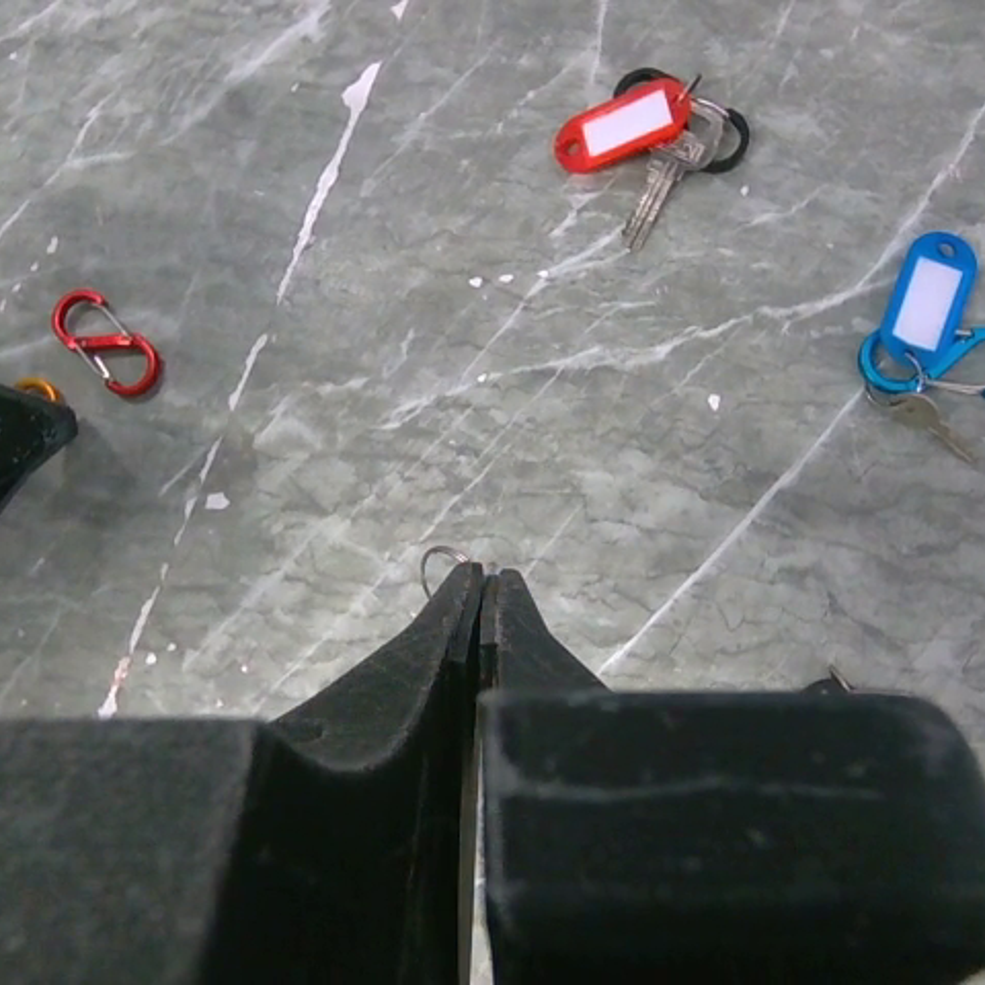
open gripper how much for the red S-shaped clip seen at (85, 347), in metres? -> 0.020
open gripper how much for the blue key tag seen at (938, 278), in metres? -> 0.021
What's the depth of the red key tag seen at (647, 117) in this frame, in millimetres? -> 273
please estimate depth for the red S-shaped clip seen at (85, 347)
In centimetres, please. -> 30.5
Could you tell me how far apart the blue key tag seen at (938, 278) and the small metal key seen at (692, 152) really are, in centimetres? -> 9.0
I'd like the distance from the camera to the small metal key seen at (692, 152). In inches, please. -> 10.7
